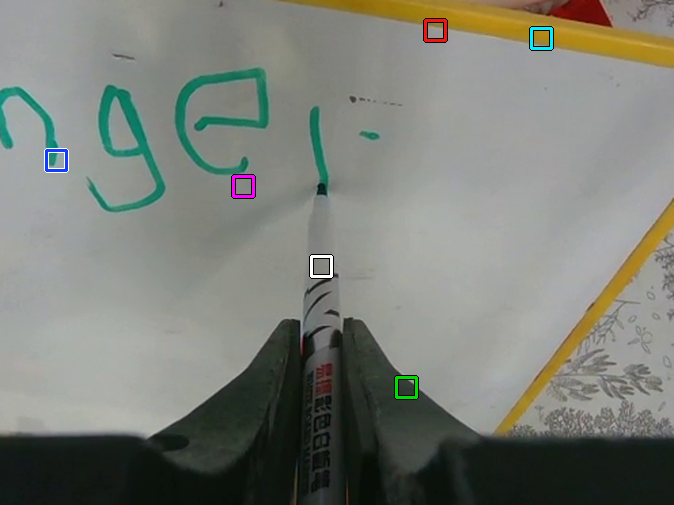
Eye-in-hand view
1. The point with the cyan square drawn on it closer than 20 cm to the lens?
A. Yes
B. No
A
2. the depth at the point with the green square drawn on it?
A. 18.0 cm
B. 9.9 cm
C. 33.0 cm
B
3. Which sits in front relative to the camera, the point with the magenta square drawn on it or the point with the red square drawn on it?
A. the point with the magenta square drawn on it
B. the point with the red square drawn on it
B
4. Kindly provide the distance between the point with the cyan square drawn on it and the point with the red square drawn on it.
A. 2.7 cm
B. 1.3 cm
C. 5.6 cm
A
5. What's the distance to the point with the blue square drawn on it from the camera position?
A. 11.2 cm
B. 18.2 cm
B
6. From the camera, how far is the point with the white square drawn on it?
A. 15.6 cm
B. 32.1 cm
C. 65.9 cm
A
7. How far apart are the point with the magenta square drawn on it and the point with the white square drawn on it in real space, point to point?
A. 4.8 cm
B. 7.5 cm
A
